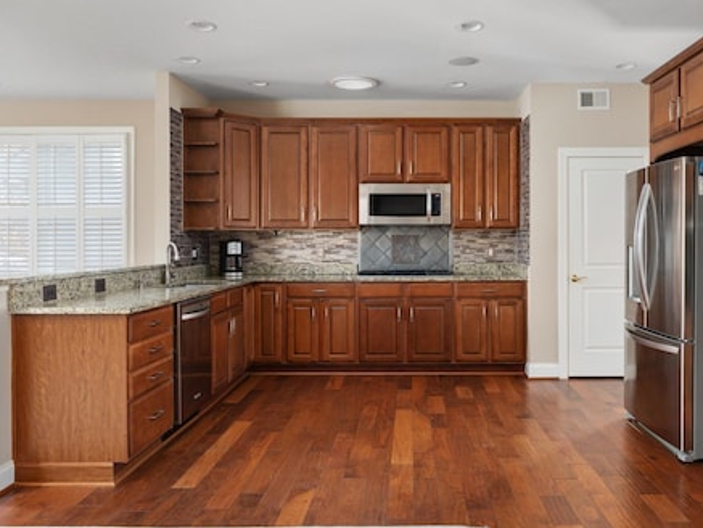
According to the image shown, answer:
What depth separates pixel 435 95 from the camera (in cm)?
581

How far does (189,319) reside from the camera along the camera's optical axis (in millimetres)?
4074

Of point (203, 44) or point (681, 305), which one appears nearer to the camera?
point (681, 305)

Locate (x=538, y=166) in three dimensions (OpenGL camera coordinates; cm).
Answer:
(162, 84, -528)

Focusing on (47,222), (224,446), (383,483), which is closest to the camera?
(383,483)

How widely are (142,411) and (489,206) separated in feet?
11.5

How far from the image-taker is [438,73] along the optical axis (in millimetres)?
5018

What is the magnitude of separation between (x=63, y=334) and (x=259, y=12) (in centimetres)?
212

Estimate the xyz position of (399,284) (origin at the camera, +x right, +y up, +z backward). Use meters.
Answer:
(0.44, -0.18, -5.59)

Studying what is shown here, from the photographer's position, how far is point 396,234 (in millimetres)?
6132

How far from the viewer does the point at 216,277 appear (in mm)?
6231

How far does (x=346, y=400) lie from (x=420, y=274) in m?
1.64

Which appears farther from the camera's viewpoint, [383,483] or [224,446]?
[224,446]

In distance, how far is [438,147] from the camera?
18.6 ft

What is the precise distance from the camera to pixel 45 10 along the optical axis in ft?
12.7

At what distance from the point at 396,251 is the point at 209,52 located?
100 inches

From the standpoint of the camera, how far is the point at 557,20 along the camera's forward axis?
12.3 ft

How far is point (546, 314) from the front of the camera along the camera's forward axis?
5.33 meters

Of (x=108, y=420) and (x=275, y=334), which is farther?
(x=275, y=334)

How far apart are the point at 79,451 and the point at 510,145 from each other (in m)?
4.16

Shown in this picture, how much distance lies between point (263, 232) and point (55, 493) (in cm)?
348

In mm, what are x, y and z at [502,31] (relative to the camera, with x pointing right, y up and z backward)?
(994, 1527, -3995)

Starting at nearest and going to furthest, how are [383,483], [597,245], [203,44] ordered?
1. [383,483]
2. [203,44]
3. [597,245]
